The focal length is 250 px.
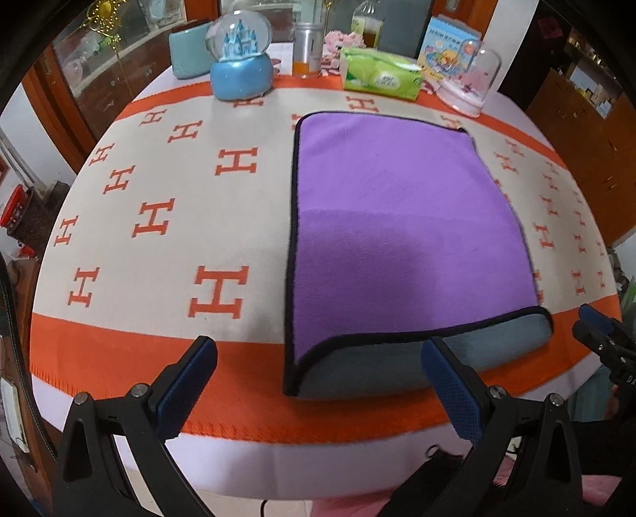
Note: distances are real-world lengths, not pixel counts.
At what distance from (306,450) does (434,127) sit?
0.43m

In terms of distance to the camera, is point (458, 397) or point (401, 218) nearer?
point (458, 397)

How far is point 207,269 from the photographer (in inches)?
7.67

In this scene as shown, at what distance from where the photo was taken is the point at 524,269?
0.714ft

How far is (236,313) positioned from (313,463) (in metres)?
0.13

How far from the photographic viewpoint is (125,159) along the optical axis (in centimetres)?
24.5

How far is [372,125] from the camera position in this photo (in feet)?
0.92

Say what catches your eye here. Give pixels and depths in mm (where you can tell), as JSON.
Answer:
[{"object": "blue snow globe", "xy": [240, 59]}, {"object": "green tissue pack", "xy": [379, 75], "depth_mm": 294}, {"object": "can", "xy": [306, 49]}, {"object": "purple towel", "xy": [402, 222], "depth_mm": 222}]

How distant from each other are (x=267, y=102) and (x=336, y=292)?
30.4 cm

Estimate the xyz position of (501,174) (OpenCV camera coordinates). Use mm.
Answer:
(299, -154, 290)

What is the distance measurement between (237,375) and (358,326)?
0.10m

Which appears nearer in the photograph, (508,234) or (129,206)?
(129,206)

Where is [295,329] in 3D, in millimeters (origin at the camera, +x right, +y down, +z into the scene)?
(-16, 44, 177)

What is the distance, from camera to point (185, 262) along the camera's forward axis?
19.5 centimetres

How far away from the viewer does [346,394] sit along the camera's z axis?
154 millimetres

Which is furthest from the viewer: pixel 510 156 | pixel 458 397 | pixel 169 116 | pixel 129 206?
pixel 510 156

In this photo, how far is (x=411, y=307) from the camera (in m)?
0.19

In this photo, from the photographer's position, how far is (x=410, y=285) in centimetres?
19.8
